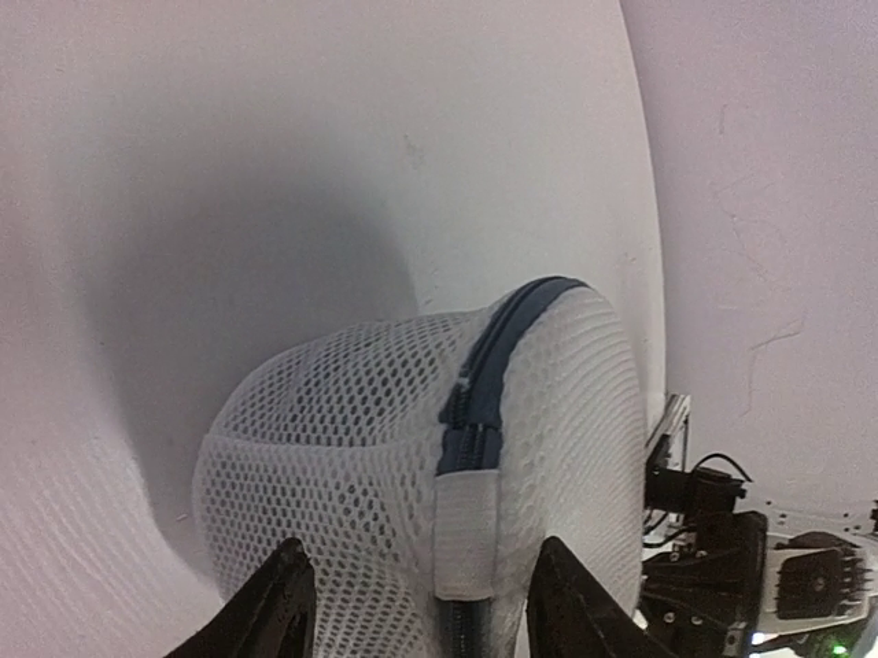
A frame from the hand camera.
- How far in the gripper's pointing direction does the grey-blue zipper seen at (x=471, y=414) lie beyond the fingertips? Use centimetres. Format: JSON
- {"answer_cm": 1.5}
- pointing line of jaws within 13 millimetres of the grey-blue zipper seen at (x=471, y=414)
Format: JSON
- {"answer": false}
